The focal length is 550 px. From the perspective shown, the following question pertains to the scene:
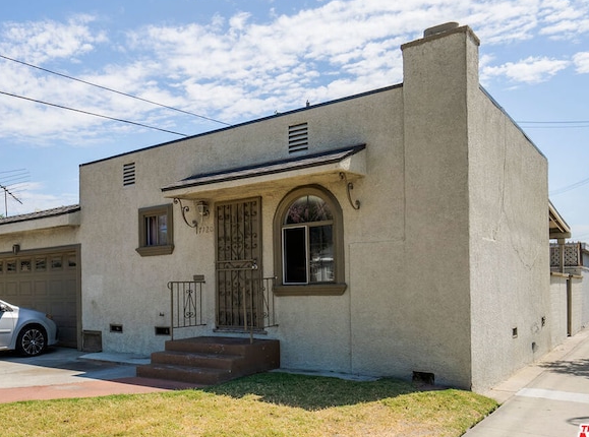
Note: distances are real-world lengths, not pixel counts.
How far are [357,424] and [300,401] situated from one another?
1.10 m

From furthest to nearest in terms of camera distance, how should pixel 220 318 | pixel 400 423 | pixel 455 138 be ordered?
pixel 220 318 → pixel 455 138 → pixel 400 423

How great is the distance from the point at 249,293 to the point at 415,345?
334 centimetres

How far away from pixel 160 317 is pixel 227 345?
114 inches

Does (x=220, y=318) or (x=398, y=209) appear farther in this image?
(x=220, y=318)

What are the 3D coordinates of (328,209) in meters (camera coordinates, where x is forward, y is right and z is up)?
(9.21, 0.56, 0.14)

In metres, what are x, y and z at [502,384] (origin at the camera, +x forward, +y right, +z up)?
(8.52, 3.23, -2.59)

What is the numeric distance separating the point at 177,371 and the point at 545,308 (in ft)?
27.6

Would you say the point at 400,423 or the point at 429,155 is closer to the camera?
the point at 400,423

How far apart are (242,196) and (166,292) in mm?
2799

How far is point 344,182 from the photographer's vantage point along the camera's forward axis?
29.3ft

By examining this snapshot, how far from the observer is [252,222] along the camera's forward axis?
10.1 metres

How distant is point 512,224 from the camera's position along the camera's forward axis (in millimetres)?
10111

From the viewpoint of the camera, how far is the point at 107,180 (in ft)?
42.5

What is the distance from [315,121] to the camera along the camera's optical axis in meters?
9.47

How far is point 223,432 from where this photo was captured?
18.7 ft

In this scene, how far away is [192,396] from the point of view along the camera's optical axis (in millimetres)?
7351

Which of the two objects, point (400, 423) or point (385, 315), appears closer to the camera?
point (400, 423)

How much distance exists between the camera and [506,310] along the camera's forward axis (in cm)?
925

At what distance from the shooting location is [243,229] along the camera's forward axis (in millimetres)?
10285

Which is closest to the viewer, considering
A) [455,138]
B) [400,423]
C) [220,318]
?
[400,423]

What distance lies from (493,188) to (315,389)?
14.3 ft

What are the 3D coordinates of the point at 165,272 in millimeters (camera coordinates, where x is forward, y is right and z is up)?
(11480, -2672, -1126)
